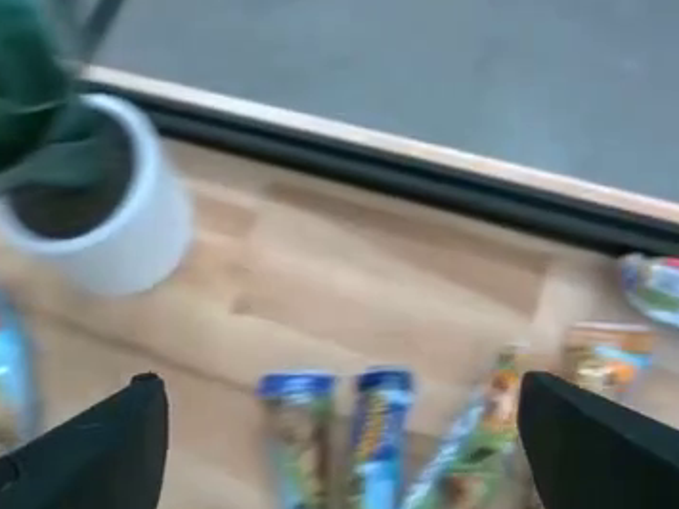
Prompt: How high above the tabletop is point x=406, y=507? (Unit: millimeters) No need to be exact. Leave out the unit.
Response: 20

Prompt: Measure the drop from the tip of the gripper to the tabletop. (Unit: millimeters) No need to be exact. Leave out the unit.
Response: 231

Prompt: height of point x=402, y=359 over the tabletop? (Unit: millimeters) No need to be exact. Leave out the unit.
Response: 0

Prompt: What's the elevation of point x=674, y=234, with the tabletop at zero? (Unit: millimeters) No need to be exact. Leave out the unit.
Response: 18

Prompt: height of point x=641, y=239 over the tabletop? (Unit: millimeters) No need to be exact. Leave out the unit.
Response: 15

